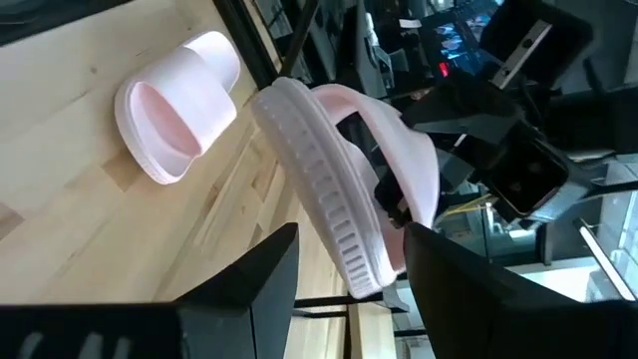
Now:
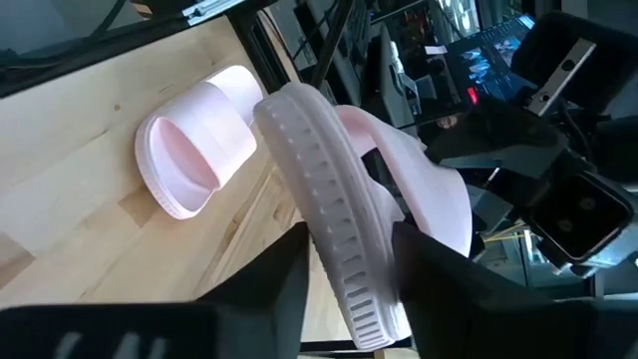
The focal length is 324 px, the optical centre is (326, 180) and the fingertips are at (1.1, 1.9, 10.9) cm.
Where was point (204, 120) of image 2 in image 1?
[185, 86]
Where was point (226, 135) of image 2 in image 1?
[206, 101]
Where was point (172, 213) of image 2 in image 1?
[156, 178]
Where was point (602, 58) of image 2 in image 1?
[556, 38]
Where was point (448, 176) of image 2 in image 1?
[420, 140]
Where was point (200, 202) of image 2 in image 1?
[182, 168]
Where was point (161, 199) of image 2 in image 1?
[145, 164]
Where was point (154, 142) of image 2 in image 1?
[134, 106]
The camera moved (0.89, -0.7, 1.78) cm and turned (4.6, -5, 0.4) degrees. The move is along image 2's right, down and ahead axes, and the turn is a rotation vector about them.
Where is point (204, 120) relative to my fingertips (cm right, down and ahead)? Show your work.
Match in image 1: (185, 86)
Lens distortion: small
With the camera's turn undone = (185, 86) rotated by (-4.6, 5, -0.4) degrees = (219, 117)
Parallax in x = 219 − 204 = 15 px
Pixels from centre = 219 − 326 = -107 px
Depth = (focal length × move right − pixels from centre × move ahead) ÷ parallax = (324 × 0.89 − (-107) × 1.78) ÷ 15 = (288.36 − (-190.46)) ÷ 15 = 478.82 ÷ 15 = 31.9 cm
Right of the camera = (x − centre x) × depth ÷ focal length = (204 − 326) × 31.9 ÷ 324 = -12.0 cm
Down from the camera = (y − centre y) × depth ÷ focal length = (120 − 180) × 31.9 ÷ 324 = -5.9 cm
From the fingertips = (right, down, depth) − fingertips = (-12.0, -5.9, 31.9) − (1.1, 1.9, 10.9) = (-13.1, -7.8, 21.0) cm
Between the fingers? no
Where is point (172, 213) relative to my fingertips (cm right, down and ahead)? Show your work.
Match in image 1: (156, 178)
Lens distortion: small
With the camera's turn undone = (156, 178) rotated by (-4.6, 5, -0.4) degrees = (190, 205)
Parallax in x = 190 − 172 = 18 px
Pixels from centre = 190 − 326 = -136 px
Depth = (focal length × move right − pixels from centre × move ahead) ÷ parallax = (324 × 0.89 − (-136) × 1.78) ÷ 18 = (288.36 − (-242.08)) ÷ 18 = 530.44 ÷ 18 = 29.5 cm
Right of the camera = (x − centre x) × depth ÷ focal length = (172 − 326) × 29.5 ÷ 324 = -14.0 cm
Down from the camera = (y − centre y) × depth ÷ focal length = (213 − 180) × 29.5 ÷ 324 = 3.0 cm
From the fingertips = (right, down, depth) − fingertips = (-14.0, 3.0, 29.5) − (1.1, 1.9, 10.9) = (-15.1, 1.1, 18.6) cm
Between the fingers? no
